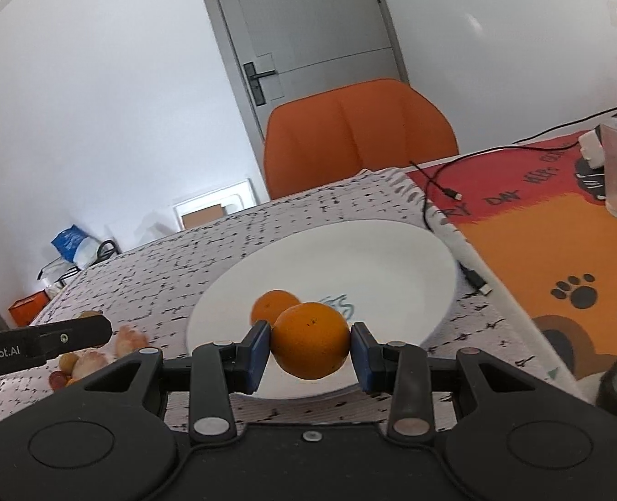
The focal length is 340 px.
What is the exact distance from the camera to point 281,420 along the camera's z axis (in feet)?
0.637

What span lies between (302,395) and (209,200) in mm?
1753

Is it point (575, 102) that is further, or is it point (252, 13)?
point (252, 13)

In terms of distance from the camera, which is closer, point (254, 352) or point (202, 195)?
point (254, 352)

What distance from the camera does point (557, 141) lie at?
48.7 cm

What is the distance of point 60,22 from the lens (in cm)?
124.9

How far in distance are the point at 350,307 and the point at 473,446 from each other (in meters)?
0.220

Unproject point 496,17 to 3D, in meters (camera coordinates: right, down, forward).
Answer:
(0.533, -0.664, 0.689)

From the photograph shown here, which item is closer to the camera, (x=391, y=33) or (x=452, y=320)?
(x=452, y=320)

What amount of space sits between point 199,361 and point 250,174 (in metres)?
1.766

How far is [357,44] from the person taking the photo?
1500 mm

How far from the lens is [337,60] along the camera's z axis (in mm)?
1532

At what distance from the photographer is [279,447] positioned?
5.2 cm

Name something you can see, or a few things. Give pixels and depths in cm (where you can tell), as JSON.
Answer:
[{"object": "large orange", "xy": [310, 341], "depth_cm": 11.6}, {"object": "orange mat", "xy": [577, 247], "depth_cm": 24.4}, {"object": "black cable", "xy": [475, 279]}]

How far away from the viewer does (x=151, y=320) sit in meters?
0.344

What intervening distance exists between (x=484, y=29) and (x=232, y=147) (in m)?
1.326

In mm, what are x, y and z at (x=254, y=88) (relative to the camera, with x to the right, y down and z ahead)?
(-276, -817, 1568)

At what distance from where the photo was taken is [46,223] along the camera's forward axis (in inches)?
70.15
